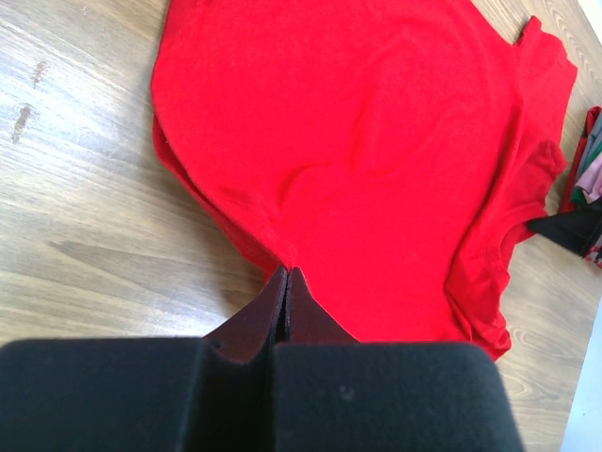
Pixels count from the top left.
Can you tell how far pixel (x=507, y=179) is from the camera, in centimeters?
47.0 centimeters.
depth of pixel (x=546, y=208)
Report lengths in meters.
0.564 meters.
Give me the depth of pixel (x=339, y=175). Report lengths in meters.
0.346 meters.
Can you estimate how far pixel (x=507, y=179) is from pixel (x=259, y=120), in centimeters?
34.4 centimeters.
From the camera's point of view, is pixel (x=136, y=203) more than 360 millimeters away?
Nope.
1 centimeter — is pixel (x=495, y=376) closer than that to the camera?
Nope.
